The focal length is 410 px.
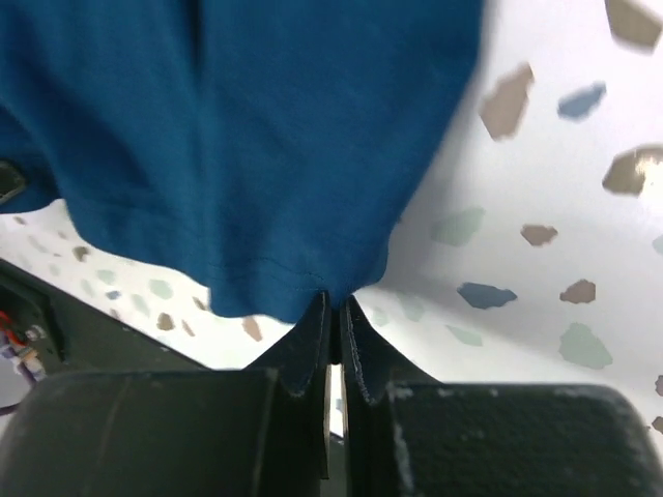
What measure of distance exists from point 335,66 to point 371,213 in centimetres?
4.8

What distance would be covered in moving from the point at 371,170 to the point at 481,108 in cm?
3.9

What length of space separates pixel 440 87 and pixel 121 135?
0.458 ft

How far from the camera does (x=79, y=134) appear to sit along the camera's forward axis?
0.182 meters

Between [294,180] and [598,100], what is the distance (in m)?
0.097

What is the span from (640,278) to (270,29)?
138 millimetres

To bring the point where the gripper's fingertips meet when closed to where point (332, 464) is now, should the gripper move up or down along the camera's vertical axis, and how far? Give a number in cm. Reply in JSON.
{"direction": "down", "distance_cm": 10.6}

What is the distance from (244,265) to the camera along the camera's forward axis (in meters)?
0.174

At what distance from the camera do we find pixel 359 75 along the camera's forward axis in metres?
0.126

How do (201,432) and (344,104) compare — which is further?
(344,104)

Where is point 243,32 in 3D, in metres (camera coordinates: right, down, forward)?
(-0.031, -0.073, 0.132)

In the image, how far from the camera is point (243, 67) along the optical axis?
0.139 metres

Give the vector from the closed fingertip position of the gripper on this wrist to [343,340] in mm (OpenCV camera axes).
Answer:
(2, 3, -51)

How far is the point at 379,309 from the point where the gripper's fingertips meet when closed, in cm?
3.1

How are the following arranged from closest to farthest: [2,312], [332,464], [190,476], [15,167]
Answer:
[190,476], [15,167], [332,464], [2,312]

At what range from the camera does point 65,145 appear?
0.182 metres

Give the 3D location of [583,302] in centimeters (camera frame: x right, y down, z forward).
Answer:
(8.1, 1.6, 13.4)

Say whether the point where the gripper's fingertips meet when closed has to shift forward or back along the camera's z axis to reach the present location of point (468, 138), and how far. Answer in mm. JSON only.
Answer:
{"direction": "back", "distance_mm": 24}

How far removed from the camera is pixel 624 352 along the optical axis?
0.135m

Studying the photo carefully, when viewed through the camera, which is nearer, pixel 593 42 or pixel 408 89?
pixel 593 42

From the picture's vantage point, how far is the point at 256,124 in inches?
5.81

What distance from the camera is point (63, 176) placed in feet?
0.604

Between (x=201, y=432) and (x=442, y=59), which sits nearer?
(x=201, y=432)

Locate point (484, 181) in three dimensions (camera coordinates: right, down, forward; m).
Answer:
(0.046, -0.023, 0.130)

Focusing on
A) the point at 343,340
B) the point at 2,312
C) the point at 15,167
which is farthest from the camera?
the point at 2,312

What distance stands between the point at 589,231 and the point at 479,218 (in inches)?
1.29

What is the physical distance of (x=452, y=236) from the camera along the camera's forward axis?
0.472 ft
